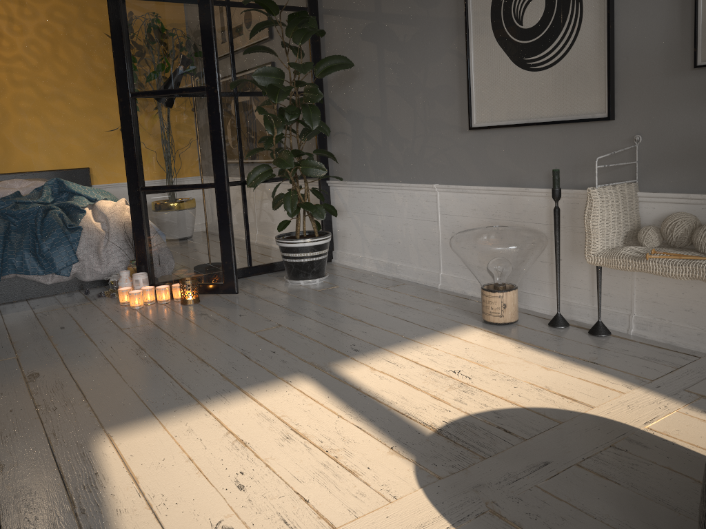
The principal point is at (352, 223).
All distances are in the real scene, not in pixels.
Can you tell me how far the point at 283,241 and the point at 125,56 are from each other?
1.42m

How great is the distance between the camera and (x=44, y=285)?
3.89m

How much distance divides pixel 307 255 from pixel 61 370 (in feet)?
5.23

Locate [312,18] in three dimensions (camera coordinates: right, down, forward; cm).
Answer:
(-25, -129, 385)

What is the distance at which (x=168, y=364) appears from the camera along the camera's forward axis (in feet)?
8.24

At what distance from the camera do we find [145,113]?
3.58 m

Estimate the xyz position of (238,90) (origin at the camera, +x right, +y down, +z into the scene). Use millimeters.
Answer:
(-750, -865, 3987)

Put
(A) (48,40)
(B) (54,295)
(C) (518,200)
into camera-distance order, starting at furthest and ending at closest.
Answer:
1. (A) (48,40)
2. (B) (54,295)
3. (C) (518,200)

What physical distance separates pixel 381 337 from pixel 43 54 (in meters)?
4.74

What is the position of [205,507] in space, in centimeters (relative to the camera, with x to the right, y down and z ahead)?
(-36, 70, 149)

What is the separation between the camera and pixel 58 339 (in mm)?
2949

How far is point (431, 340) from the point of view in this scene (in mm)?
2607

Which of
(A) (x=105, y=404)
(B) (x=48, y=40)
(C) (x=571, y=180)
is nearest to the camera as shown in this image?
(A) (x=105, y=404)

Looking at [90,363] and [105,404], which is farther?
[90,363]

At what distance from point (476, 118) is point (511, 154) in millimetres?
278

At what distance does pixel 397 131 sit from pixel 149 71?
1.49m

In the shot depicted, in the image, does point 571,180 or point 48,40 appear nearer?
point 571,180

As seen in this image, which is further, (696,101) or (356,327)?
(356,327)

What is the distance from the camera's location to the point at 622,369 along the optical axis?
85.4 inches

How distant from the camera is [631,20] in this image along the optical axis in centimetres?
238

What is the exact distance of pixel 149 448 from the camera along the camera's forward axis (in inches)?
71.0

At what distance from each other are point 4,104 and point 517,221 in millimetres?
4855

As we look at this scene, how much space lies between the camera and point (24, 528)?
145 cm
